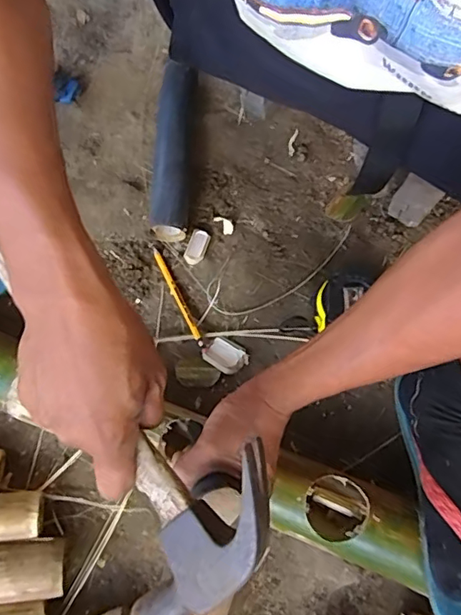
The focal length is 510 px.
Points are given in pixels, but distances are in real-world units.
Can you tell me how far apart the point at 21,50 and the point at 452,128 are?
0.320m

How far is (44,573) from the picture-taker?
0.501m

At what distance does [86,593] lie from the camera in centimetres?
54.6

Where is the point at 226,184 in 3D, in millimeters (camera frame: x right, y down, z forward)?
(-5, -157, 653)

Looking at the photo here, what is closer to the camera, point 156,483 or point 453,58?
point 453,58

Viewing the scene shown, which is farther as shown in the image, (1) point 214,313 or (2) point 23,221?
(1) point 214,313

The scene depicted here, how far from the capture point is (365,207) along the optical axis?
0.637 m

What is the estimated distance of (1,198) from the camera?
27.5 centimetres

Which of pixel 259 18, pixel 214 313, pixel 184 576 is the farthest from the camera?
pixel 214 313

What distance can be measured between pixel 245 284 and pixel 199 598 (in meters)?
0.377

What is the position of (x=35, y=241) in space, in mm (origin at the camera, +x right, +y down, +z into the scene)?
(-107, -37, 281)

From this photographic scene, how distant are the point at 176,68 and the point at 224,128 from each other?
0.097 m

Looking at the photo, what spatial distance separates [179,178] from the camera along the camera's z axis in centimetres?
60.9

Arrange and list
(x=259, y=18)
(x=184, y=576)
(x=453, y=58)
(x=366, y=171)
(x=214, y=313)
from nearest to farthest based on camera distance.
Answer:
1. (x=453, y=58)
2. (x=184, y=576)
3. (x=259, y=18)
4. (x=366, y=171)
5. (x=214, y=313)

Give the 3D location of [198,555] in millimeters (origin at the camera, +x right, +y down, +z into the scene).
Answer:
(-18, 141, 295)

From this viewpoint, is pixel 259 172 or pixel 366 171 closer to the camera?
pixel 366 171

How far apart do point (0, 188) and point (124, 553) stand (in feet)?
1.418

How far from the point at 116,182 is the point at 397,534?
0.504 m

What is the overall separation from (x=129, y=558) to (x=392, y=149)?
19.70 inches

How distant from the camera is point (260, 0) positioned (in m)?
0.321

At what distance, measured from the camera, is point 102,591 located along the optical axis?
55.3 cm

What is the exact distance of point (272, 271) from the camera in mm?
621

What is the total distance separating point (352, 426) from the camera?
56.7cm
